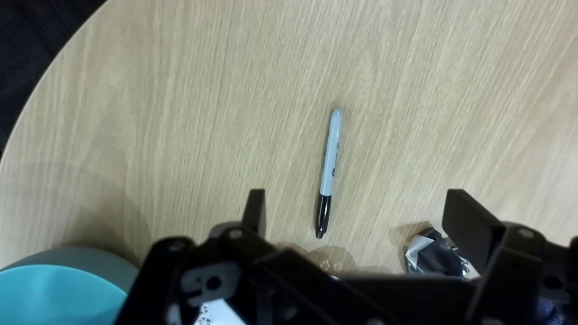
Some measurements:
how far the spot at [71, 154] from the spot at [5, 215]
1) 16.2 centimetres
2) 5.5 centimetres
3) 9.5 centimetres
4) 3.2 centimetres
3

Which is the more distant of the spot at [71, 154] and the spot at [560, 255]?
1) the spot at [560, 255]
2) the spot at [71, 154]
2

Looking at this photo, what's the depth of the spot at [363, 133]?
1) 9.9 centimetres
2) 58.1 centimetres
3) 17.8 centimetres
4) 32.2 centimetres
4

What is the distance between the camera and the spot at [340, 174]?
1) 33.4 centimetres
2) 16.4 centimetres
1

How far would I have to move to get from the spot at [506, 220] to the spot at [560, 255] in a straight line?
1) 56.7 centimetres
2) 29.3 centimetres
3) 15.2 centimetres
4) 109.5 centimetres
2

I'm checking: the spot at [506, 220] further than 90 centimetres from the camera?
1) Yes
2) No
2

